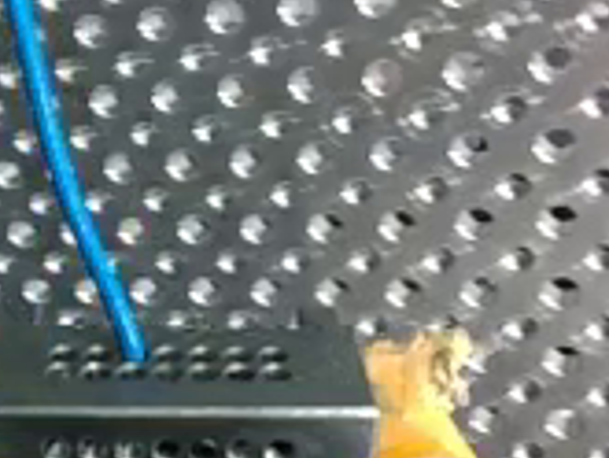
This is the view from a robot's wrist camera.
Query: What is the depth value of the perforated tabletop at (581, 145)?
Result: 28.2 centimetres
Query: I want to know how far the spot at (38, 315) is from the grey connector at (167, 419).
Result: 25.5 centimetres
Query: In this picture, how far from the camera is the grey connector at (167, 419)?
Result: 11.2 centimetres
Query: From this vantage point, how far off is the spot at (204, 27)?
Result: 29.8 centimetres
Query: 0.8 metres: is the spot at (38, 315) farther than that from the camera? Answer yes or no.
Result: no
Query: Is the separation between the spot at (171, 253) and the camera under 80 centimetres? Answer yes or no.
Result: yes
